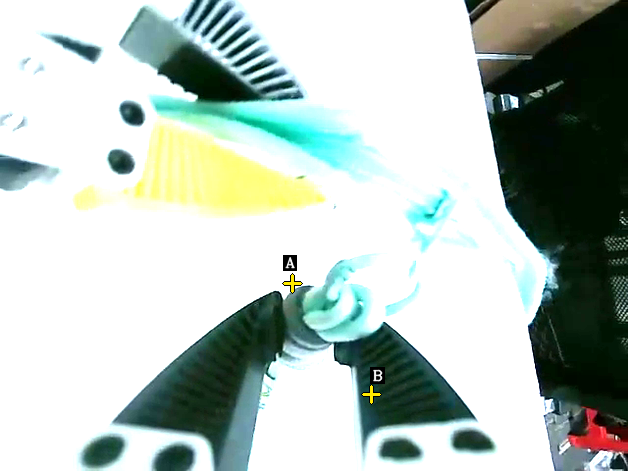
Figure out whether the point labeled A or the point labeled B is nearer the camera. The point labeled B.
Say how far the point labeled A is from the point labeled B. 24 cm.
